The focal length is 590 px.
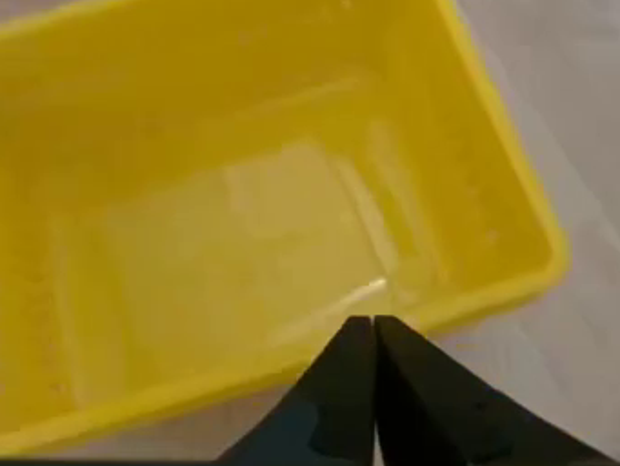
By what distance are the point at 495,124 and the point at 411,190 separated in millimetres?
64

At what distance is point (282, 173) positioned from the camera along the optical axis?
21.4 cm

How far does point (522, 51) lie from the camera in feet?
0.76

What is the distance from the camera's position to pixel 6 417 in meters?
0.14

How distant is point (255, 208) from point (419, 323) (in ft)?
0.30

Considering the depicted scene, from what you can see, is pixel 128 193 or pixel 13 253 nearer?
pixel 13 253

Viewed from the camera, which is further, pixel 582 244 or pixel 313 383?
pixel 582 244

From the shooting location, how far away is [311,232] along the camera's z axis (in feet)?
0.68

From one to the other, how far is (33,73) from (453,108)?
0.12 meters

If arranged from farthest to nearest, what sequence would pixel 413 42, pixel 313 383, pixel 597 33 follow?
pixel 597 33 > pixel 413 42 > pixel 313 383

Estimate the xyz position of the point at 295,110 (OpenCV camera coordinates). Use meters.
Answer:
(-0.005, -0.046, 0.222)

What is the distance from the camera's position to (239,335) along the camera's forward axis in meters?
0.19

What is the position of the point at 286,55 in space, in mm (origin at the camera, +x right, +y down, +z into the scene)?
(-8, -61, 204)

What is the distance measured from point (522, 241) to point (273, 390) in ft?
0.30

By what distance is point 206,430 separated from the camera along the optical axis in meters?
0.19

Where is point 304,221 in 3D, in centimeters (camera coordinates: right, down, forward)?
(-0.2, -0.4, 20.8)

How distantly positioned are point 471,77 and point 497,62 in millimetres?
89

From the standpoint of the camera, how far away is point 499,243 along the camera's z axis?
160 millimetres

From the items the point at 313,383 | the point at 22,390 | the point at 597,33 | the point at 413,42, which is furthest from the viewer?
the point at 597,33

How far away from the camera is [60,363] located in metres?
0.19

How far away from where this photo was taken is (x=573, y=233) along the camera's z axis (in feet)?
0.67

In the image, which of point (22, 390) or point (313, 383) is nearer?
point (313, 383)

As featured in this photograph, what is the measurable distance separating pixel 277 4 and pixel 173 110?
0.172ft
